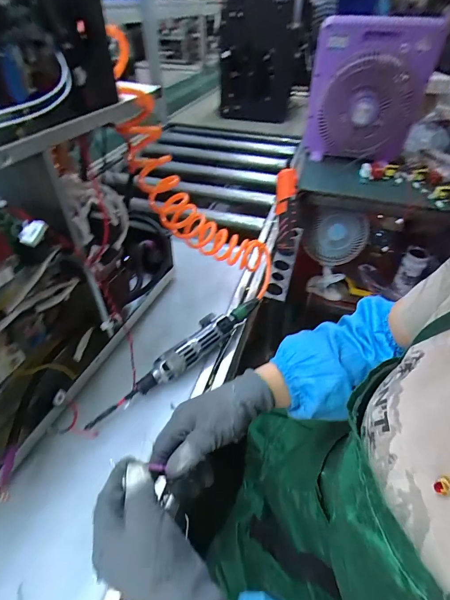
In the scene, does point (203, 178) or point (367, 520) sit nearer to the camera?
point (367, 520)

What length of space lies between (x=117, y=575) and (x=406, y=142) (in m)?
1.274

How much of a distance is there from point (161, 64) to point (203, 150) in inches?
42.86

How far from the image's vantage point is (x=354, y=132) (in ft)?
3.071

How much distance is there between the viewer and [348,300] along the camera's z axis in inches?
44.81

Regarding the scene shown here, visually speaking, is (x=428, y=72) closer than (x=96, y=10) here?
No

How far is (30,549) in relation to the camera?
1.111ft

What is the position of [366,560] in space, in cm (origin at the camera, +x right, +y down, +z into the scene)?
(9.5, 17.5, 20.7)

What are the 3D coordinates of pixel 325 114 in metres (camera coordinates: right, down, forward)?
(0.296, -0.545, 0.945)

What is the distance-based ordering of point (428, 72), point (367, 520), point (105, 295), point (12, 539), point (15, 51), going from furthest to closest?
point (428, 72)
point (105, 295)
point (12, 539)
point (15, 51)
point (367, 520)

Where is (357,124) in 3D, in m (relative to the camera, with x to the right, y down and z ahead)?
(0.383, -0.508, 0.930)

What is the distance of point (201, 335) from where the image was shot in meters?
0.501

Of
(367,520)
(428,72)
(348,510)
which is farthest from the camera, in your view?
(428,72)

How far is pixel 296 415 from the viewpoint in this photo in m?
0.383

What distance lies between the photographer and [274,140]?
127.5 cm

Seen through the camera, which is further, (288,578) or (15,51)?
(288,578)

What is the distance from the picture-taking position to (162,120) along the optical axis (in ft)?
4.165

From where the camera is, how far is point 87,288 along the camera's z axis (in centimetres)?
45.6

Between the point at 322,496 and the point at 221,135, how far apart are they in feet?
4.324

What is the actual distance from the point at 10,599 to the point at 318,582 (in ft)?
1.042

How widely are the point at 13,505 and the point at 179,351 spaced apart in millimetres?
262

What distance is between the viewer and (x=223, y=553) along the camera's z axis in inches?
16.92

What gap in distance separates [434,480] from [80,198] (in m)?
0.429
